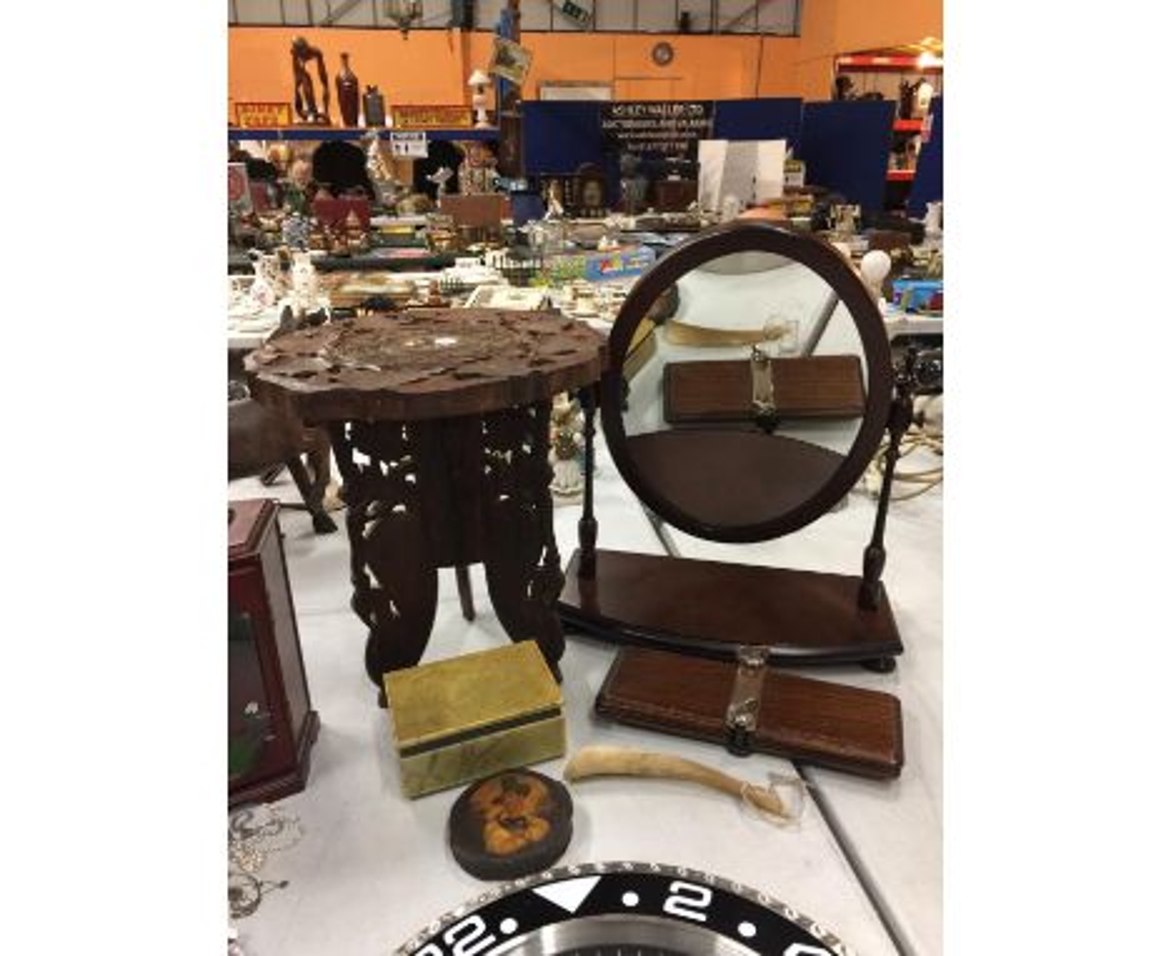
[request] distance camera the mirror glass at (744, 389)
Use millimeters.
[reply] 1322 millimeters.
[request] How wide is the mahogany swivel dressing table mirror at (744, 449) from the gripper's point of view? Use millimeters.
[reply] 342 millimeters, roughly.
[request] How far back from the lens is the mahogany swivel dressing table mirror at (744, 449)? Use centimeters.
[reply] Somewhere near 132 centimeters.
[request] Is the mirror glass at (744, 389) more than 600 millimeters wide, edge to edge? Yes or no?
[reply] no
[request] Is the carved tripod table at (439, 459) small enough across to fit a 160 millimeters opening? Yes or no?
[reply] no
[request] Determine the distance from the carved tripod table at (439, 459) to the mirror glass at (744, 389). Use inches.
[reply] 15 inches
